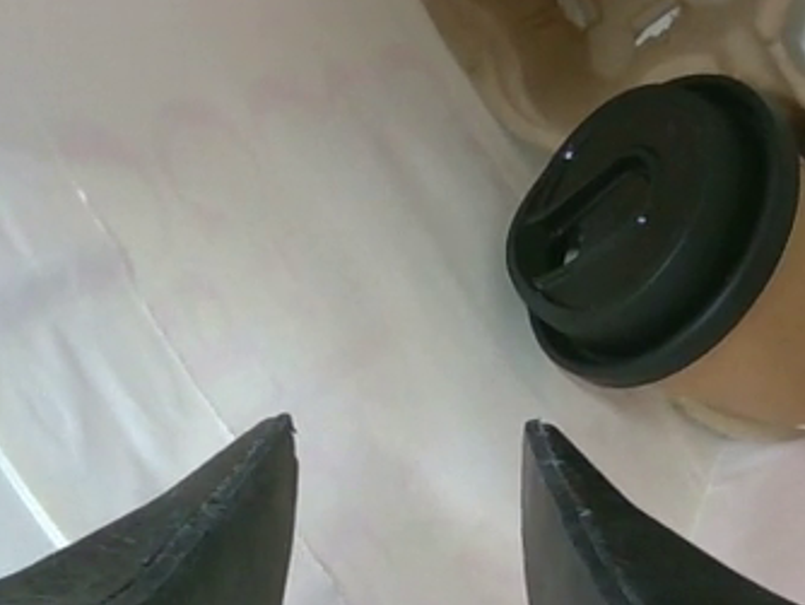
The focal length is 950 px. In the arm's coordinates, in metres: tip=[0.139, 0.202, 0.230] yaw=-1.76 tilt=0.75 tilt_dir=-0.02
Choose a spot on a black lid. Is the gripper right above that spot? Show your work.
Black lid: pixel (649, 227)
Where the gripper would land: (515, 298)
Gap right in the picture: about 0.042 m
Gap up in the picture: about 0.031 m
Picture right, in the arm's axes = (cos(yaw), sin(yaw)) = (cos(-1.76), sin(-1.76)) = (-0.188, -0.982)
Picture up, in the arm's axes = (-sin(yaw), cos(yaw)) = (0.982, -0.188)
Move = gap right * picture right + gap up * picture up = 0.042 * (-0.188, -0.982) + 0.031 * (0.982, -0.188) = (0.023, -0.047) m
New position = tip + move = (0.139, 0.202) + (0.023, -0.047) = (0.162, 0.155) m
Length of the move = sqrt(0.023^2 + (-0.047)^2) = 0.052 m
Lined up (within 0.02 m)? 0.052 >= 0.02, so no
